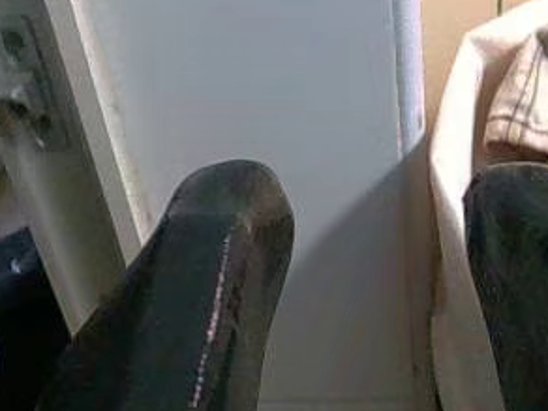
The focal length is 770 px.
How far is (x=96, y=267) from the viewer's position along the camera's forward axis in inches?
14.74

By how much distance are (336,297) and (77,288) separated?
0.127m

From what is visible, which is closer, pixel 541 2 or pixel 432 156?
pixel 432 156

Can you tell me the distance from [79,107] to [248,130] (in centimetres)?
7.1

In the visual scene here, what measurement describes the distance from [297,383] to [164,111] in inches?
7.16

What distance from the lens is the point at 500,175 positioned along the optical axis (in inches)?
3.79

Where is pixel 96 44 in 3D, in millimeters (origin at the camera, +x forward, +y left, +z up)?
(308, 72, 66)

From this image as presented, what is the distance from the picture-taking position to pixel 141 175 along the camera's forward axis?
348 millimetres

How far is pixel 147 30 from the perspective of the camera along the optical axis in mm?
305

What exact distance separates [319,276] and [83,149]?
13.0 centimetres

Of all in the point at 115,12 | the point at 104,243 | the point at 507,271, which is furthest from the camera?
the point at 104,243

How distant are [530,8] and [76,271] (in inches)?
10.72

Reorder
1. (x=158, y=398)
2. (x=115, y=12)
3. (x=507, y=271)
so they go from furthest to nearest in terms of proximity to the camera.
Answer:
(x=115, y=12) > (x=507, y=271) > (x=158, y=398)

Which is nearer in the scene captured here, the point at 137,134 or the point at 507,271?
the point at 507,271

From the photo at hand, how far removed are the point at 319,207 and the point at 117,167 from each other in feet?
0.305

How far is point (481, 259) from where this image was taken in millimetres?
98

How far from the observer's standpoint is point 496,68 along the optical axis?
38.9 cm

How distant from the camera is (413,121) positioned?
32.3 centimetres

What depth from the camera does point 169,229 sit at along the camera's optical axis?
8.0cm

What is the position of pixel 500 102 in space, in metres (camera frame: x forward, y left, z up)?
(0.372, -0.114, 0.051)

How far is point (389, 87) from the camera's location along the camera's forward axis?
0.312 m

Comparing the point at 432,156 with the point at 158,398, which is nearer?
the point at 158,398

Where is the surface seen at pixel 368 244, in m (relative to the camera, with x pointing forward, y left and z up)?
(0.364, -0.046, -0.018)
